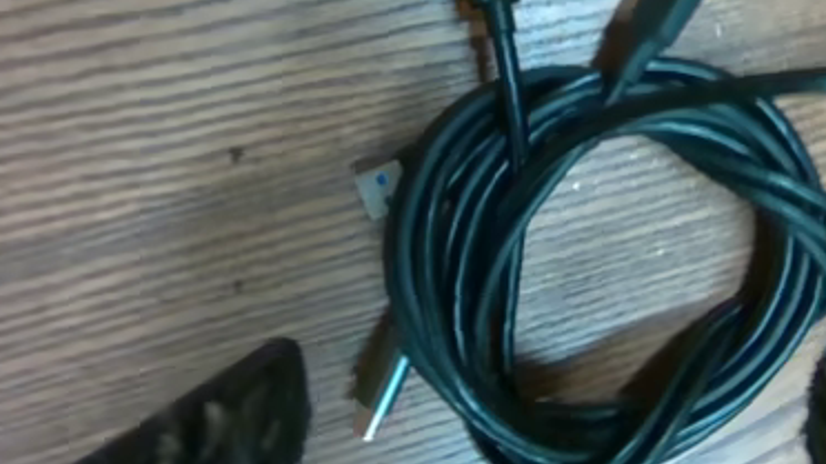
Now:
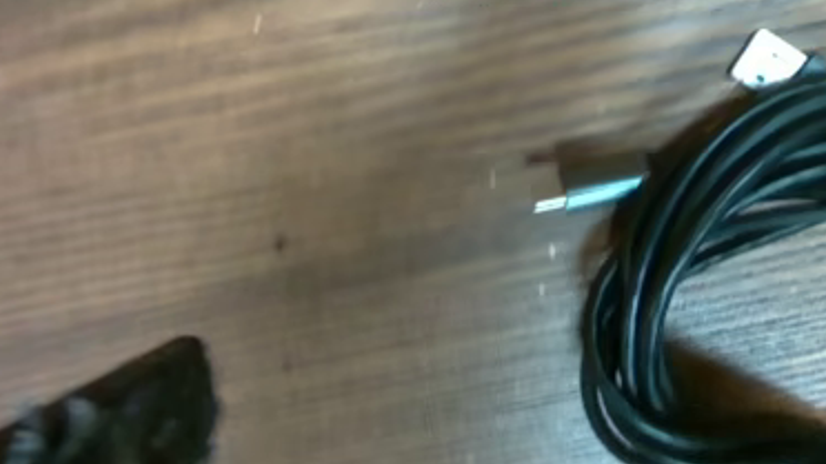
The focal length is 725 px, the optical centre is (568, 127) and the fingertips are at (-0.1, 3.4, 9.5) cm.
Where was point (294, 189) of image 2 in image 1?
[253, 96]
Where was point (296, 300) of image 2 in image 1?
[250, 212]
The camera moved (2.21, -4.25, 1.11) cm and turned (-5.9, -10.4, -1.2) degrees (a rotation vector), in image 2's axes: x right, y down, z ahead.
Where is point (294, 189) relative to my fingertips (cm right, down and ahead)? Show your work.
In image 1: (253, 96)
Lens distortion: small
Corrected for the turn = (253, 96) rotated by (5.9, 10.4, 1.2) degrees = (399, 20)
Disparity in y = 20 - 189 = -169 px
Pixels from centre = 20 - 127 = -107 px
Depth = (focal length · move down - pixels from centre · move ahead) / disparity = (725 · (-4.25) - (-107) · 1.11) / (-169) = (-3081.25 - (-118.77)) / (-169) = -2962.48 / (-169) = 17.5 cm
Right of the camera = (x - centre x) · depth / focal length = (294 - 568) · 17.5 / 725 = -6.6 cm
Down from the camera = (y - centre y) · depth / focal length = (189 - 127) · 17.5 / 725 = 1.5 cm
Offset = (right, down, depth) - fingertips = (-6.6, 1.5, 17.5) - (-0.1, 3.4, 9.5) = (-6.5, -1.9, 8.0) cm
Would the fingertips close on that exact spot? no
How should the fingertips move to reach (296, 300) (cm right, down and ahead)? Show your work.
In image 1: (250, 212)
Lens distortion: small
Corrected for the turn = (250, 212) rotated by (5.9, 10.4, 1.2) degrees = (398, 129)
Disparity in y = 129 - 300 = -171 px
Pixels from centre = 129 - 127 = 2 px
Depth = (focal length · move down - pixels from centre · move ahead) / disparity = (725 · (-4.25) - 2 · 1.11) / (-171) = (-3081.25 - 2.22) / (-171) = -3083.47 / (-171) = 18.0 cm
Right of the camera = (x - centre x) · depth / focal length = (296 - 568) · 18.0 / 725 = -6.8 cm
Down from the camera = (y - centre y) · depth / focal length = (300 - 127) · 18.0 / 725 = 4.3 cm
Offset = (right, down, depth) - fingertips = (-6.8, 4.3, 18.0) - (-0.1, 3.4, 9.5) = (-6.7, 0.9, 8.5) cm
Would the fingertips close on that exact spot? no
